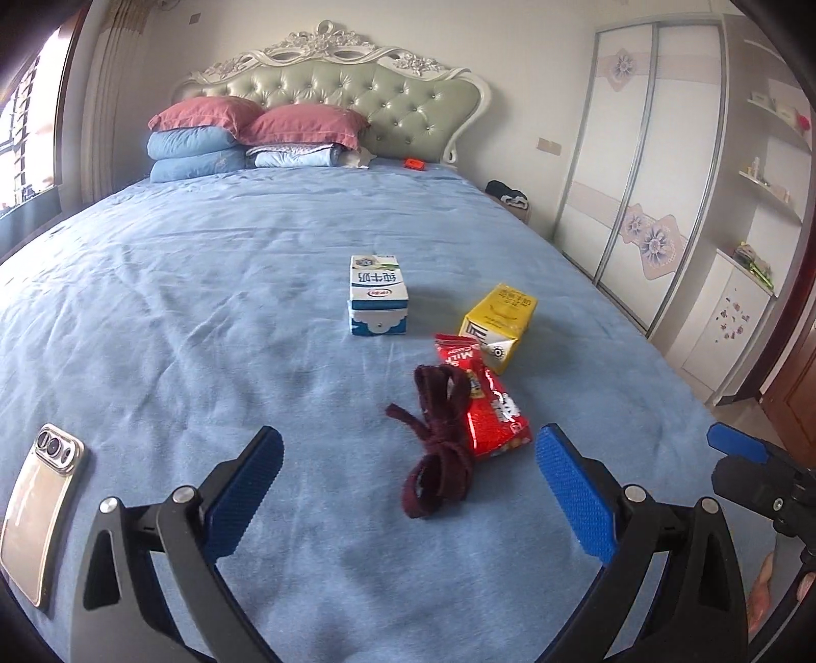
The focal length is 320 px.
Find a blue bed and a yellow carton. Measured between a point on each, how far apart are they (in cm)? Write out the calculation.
Blue bed: pixel (203, 285), depth ≈ 33.0 cm
Yellow carton: pixel (500, 316), depth ≈ 26.8 cm
Difference across the image ≈ 34.2 cm
Depth difference = 33.0 - 26.8 = 6.2 cm
Distance = √(difference across the image² + depth difference²) = √(34.2² + 6.2²) = 34.8 cm
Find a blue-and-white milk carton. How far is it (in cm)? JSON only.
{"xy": [379, 296], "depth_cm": 27.5}
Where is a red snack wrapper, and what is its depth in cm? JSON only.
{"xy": [489, 402], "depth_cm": 21.3}
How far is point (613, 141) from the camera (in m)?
1.361
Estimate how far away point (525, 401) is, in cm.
24.5
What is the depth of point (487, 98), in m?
1.483
